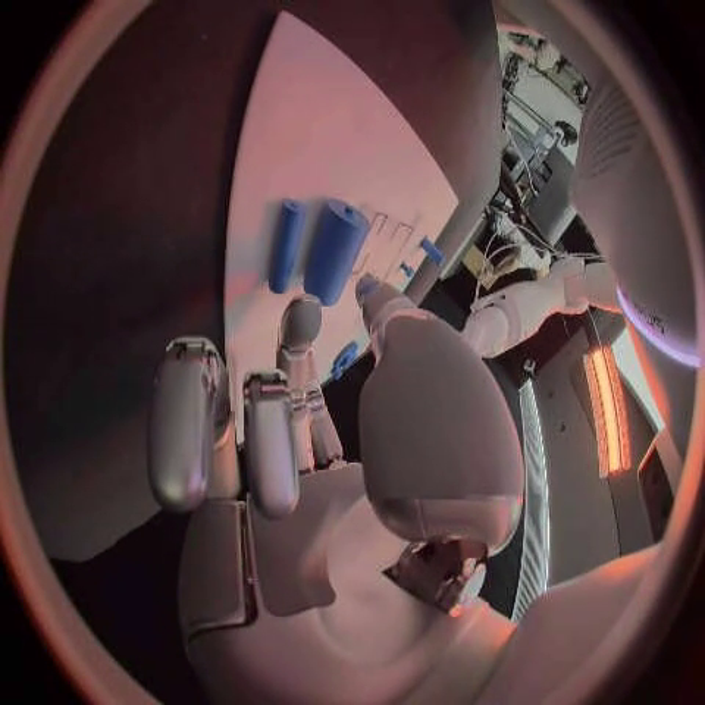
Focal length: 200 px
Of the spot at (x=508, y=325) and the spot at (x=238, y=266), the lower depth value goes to the spot at (x=238, y=266).
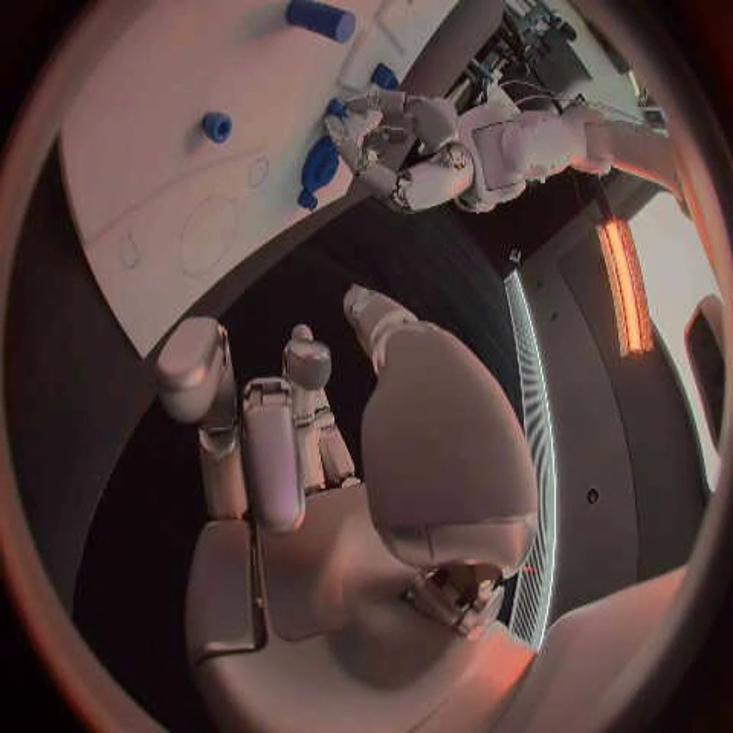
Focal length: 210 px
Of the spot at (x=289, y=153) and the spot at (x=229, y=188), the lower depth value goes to the spot at (x=229, y=188).
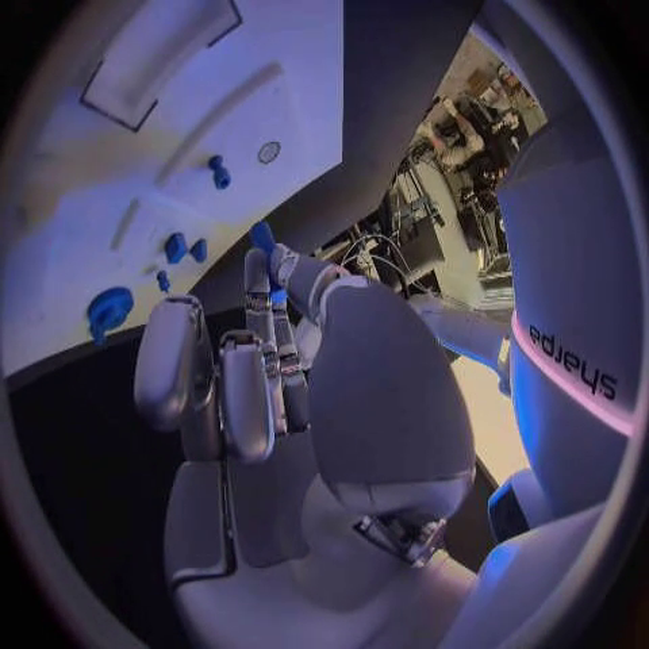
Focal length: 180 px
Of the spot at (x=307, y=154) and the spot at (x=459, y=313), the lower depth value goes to the spot at (x=307, y=154).
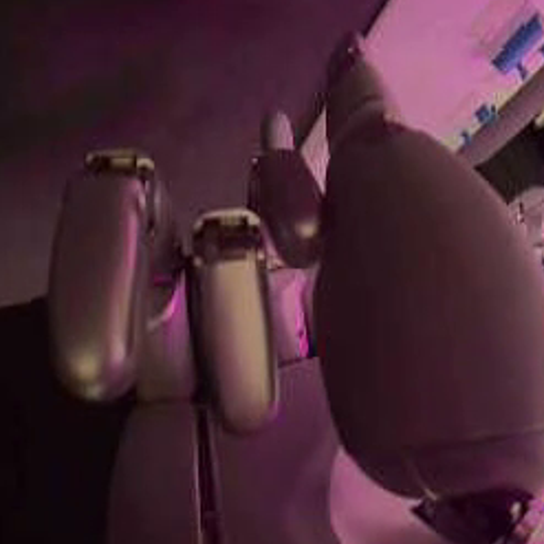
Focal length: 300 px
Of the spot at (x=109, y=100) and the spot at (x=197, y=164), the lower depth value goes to the spot at (x=109, y=100).
